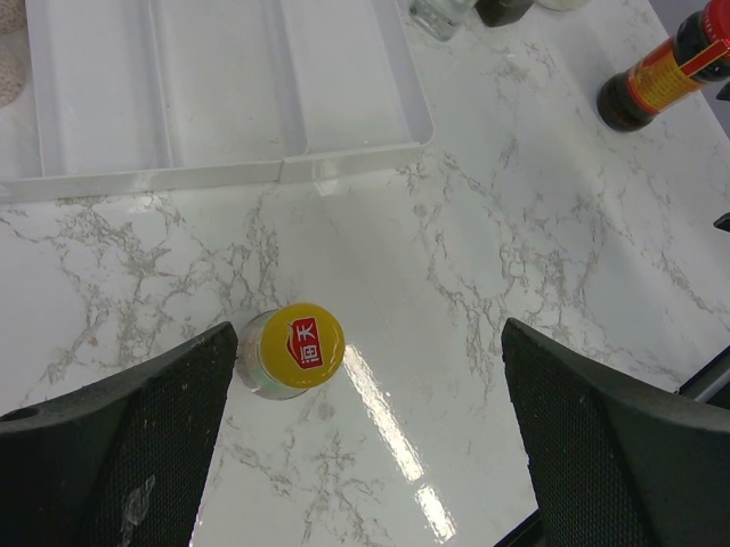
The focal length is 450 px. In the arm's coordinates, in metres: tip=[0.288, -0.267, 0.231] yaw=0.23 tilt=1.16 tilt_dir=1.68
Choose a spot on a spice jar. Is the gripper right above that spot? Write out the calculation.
Spice jar: at (290, 353)
Where the gripper would land: (347, 340)
Offset right in the image ≈ -0.022 m
Offset up in the image ≈ -0.006 m
Image right, in the arm's axes = (cos(yaw), sin(yaw)) = (cos(0.23), sin(0.23)) = (0.974, 0.228)
Image up, in the arm's axes = (-sin(yaw), cos(yaw)) = (-0.228, 0.974)
Move = offset right × image right + offset up × image up = -0.022 × (0.974, 0.228) + (-0.006) × (-0.228, 0.974) = (-0.020, -0.011) m
New position = tip + move = (0.288, -0.267) + (-0.020, -0.011) = (0.268, -0.278) m
Length of the move = √((-0.020)² + (-0.011)²) = 0.023 m
Lined up (within 0.02 m)? 0.023 ≥ 0.02, so no
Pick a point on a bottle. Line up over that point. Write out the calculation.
Bottle: at (692, 57)
Where the gripper would land: (347, 340)
Offset right in the image ≈ 0.329 m
Offset up in the image ≈ 0.271 m
Image right, in the arm's axes = (cos(yaw), sin(yaw)) = (cos(0.23), sin(0.23)) = (0.974, 0.228)
Image up, in the arm's axes = (-sin(yaw), cos(yaw)) = (-0.228, 0.974)
Move = offset right × image right + offset up × image up = 0.329 × (0.974, 0.228) + 0.271 × (-0.228, 0.974) = (0.259, 0.339) m
New position = tip + move = (0.288, -0.267) + (0.259, 0.339) = (0.547, 0.072) m
Length of the move = √(0.259² + 0.339²) = 0.427 m
Lined up already (within 0.02 m)? 0.427 ≥ 0.02, so no
